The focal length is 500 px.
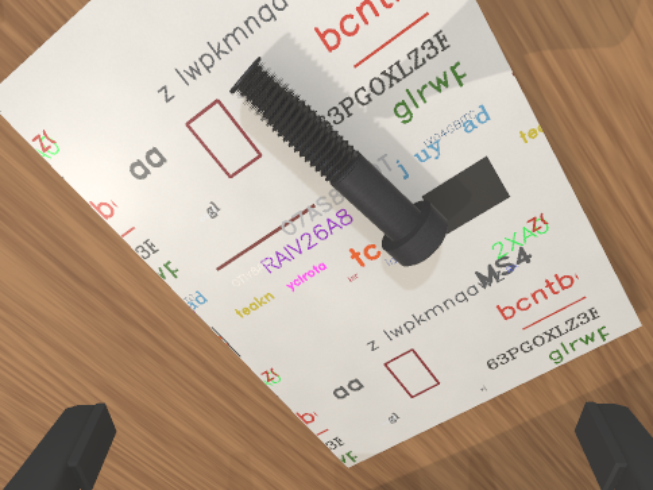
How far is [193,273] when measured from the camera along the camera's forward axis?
0.21m

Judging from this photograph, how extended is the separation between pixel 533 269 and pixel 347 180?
0.10 metres

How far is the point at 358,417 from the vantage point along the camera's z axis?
9.93 inches

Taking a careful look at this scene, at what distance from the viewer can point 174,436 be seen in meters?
0.27

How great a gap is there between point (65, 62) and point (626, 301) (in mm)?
244

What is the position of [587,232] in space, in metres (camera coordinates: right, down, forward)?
(0.107, -0.005, 0.207)

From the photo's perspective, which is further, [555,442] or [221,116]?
[555,442]

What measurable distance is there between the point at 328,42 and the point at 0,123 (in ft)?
0.43

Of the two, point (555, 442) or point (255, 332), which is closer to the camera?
point (255, 332)

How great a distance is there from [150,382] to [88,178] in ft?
0.37

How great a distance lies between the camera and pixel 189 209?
0.20 metres

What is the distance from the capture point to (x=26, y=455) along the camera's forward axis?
278 millimetres

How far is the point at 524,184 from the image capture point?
0.20 metres

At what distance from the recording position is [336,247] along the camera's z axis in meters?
0.21

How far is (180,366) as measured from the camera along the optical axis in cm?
25.0

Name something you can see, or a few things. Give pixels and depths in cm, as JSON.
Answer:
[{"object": "bolt", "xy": [346, 169], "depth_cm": 17.5}, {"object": "book", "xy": [290, 231], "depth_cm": 20.6}]

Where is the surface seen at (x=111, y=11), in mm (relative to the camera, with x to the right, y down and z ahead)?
(-72, -78, 170)

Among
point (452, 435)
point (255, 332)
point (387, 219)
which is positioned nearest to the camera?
point (387, 219)
